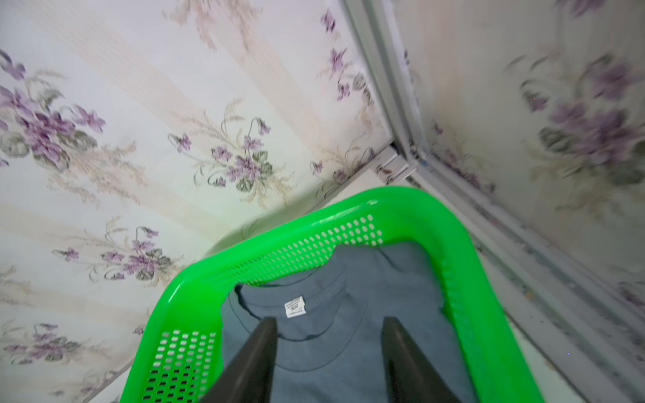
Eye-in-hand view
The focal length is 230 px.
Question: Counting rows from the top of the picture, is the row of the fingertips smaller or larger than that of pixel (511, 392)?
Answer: smaller

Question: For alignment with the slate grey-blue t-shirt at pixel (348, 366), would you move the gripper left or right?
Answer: right

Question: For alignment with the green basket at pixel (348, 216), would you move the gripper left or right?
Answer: right

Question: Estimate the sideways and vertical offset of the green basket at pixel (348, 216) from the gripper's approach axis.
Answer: right by 2.2 centimetres, then down by 2.3 centimetres

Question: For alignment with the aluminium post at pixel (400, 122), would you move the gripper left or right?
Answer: right

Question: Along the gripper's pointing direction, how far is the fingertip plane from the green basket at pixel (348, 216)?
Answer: about 12.6 centimetres

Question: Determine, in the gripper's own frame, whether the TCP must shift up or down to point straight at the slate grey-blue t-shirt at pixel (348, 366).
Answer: down

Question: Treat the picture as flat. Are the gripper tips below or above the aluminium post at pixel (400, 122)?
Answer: below

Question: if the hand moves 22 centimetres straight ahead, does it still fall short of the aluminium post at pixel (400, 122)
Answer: yep

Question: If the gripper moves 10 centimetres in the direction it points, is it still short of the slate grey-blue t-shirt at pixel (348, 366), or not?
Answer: nope

